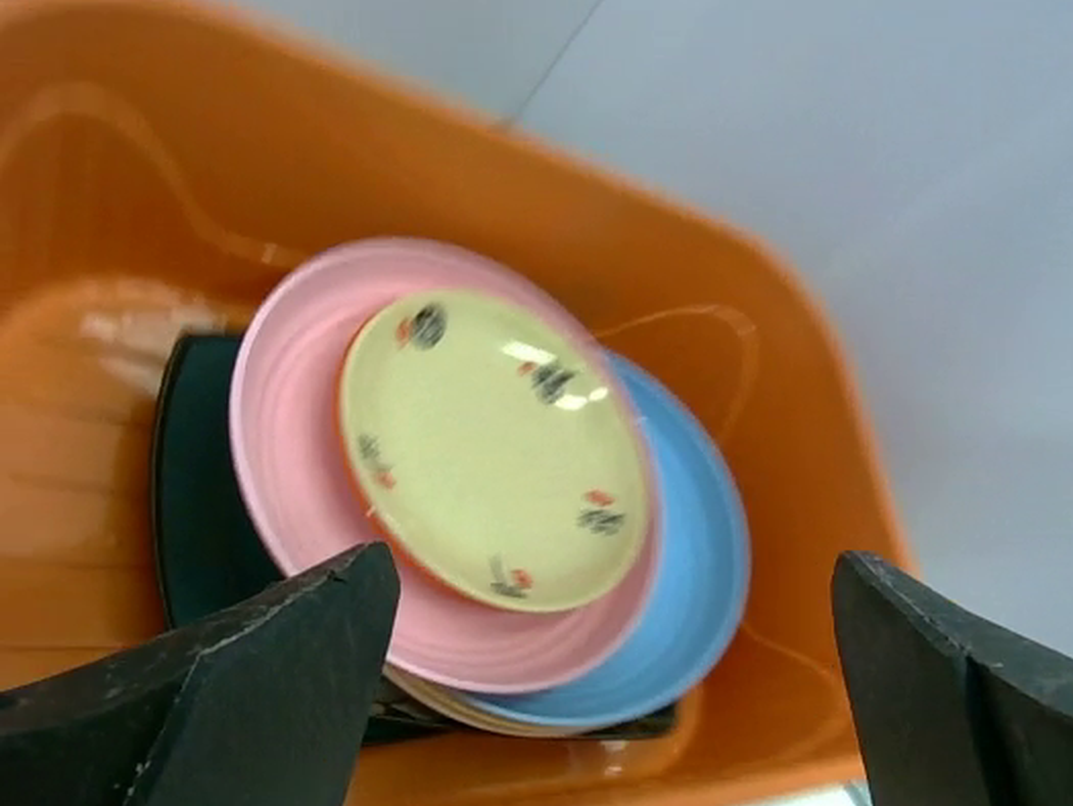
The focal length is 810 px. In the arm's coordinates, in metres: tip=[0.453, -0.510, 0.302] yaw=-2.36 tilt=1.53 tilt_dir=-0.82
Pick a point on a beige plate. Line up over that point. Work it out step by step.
Beige plate: at (487, 432)
Going straight down, the gripper lands at: (310, 763)
Error right in the image: about 0.040 m
Error up in the image: about 0.152 m
Image right, in the arm's axes = (cos(yaw), sin(yaw)) = (cos(-2.36), sin(-2.36)) = (-0.710, -0.704)
Image up, in the arm's axes = (-sin(yaw), cos(yaw)) = (0.704, -0.710)
Move = error right * image right + error up * image up = 0.040 * (-0.710, -0.704) + 0.152 * (0.704, -0.710) = (0.079, -0.136) m
Target = tip + move = (0.453, -0.510) + (0.079, -0.136) = (0.532, -0.646) m
Length of the move = sqrt(0.079^2 + (-0.136)^2) = 0.157 m
Already lined up (within 0.02 m)? 0.157 >= 0.02, so no
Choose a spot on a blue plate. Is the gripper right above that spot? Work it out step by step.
Blue plate: at (683, 633)
Going straight down, the gripper lands at: (310, 763)
Error right in the image: about 0.150 m
Error up in the image: about 0.088 m
Image right, in the arm's axes = (cos(yaw), sin(yaw)) = (cos(-2.36), sin(-2.36)) = (-0.710, -0.704)
Image up, in the arm's axes = (-sin(yaw), cos(yaw)) = (0.704, -0.710)
Move = error right * image right + error up * image up = 0.150 * (-0.710, -0.704) + 0.088 * (0.704, -0.710) = (-0.045, -0.168) m
Target = tip + move = (0.453, -0.510) + (-0.045, -0.168) = (0.408, -0.678) m
Length of the move = sqrt((-0.045)^2 + (-0.168)^2) = 0.174 m
Lined up (within 0.02 m)? 0.174 >= 0.02, so no
